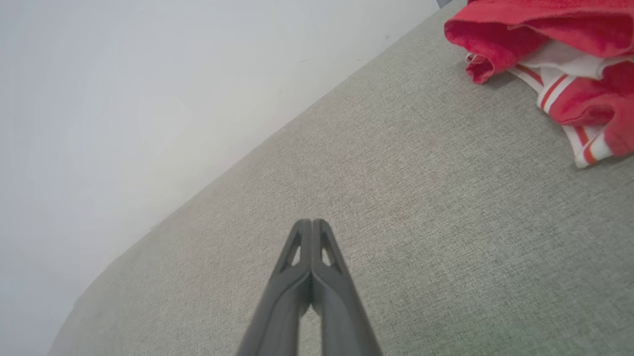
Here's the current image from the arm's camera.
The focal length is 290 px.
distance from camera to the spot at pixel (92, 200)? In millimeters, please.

642 millimeters or so.

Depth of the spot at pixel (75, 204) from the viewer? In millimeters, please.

Roughly 639 millimeters from the viewpoint.

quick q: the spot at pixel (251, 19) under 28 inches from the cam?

Yep.

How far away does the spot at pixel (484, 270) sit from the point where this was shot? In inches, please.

Depth: 5.9 inches.

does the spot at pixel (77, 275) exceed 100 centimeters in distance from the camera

Nope.

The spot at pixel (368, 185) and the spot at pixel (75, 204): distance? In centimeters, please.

I'd say 71.7 centimeters.

